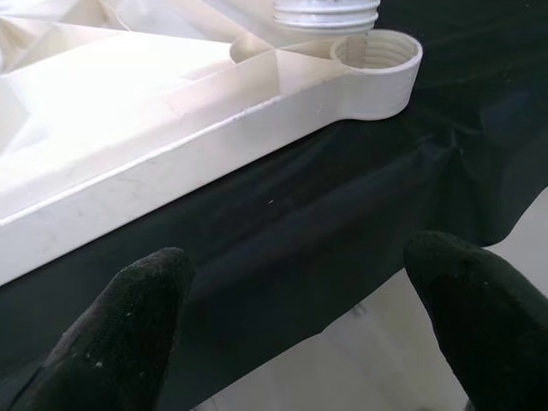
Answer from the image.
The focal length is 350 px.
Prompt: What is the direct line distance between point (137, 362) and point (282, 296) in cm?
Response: Around 12.8 centimetres

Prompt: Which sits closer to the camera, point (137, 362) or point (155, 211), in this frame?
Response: Point (137, 362)

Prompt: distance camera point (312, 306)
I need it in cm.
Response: Around 19.9 centimetres

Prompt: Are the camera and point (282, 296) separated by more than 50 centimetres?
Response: No

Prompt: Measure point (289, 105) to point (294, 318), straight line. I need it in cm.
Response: Around 12.4 centimetres

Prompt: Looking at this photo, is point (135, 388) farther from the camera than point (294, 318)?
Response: No

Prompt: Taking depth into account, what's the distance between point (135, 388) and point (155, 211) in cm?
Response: Around 14.5 centimetres

